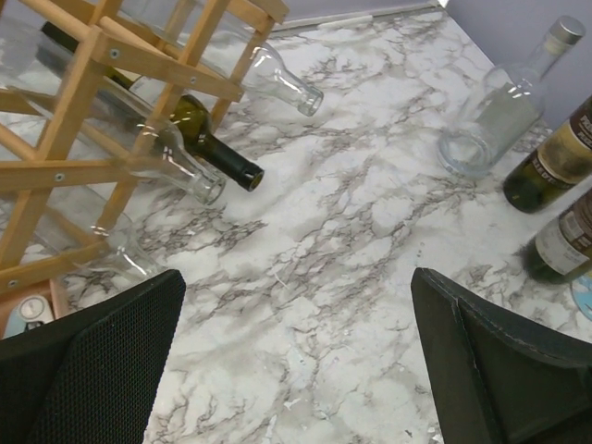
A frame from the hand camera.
Quick one: fingertip distance to the wine rack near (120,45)? Reply in plain English. The distance separating the wine rack from the fingertips is 0.24 m.
What's the distance between the gripper's fingertips and the silver cap near (567,30)? Reply in plain English. The silver cap near (567,30) sits 0.45 m from the gripper's fingertips.
